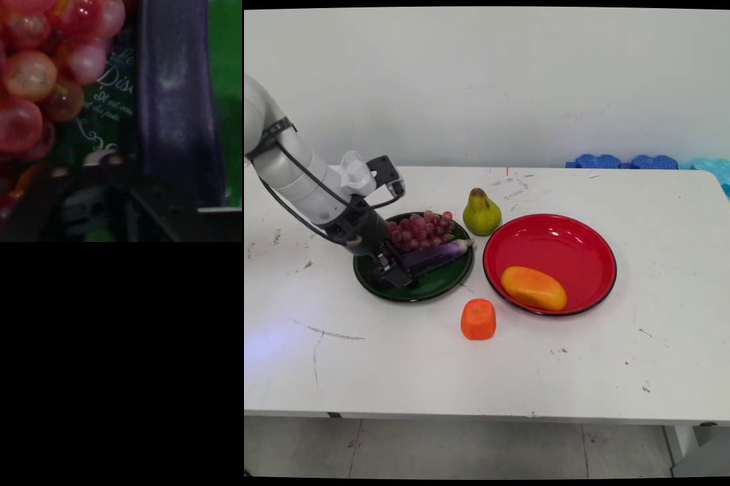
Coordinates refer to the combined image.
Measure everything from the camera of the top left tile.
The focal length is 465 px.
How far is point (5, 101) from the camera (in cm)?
18.4
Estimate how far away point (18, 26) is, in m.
0.178
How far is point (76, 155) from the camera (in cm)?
22.5
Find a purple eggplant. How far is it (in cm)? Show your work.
Location: (177, 51)
Edge pixels: (138, 53), (209, 50)
Apparent size = √((209 − 138)² + (53 − 50)²) = 71 px
True size ≈ 2.9 cm
Distance from the camera = focal length × true size ÷ apparent size = 465 × 2.9 ÷ 71 = 19.0 cm
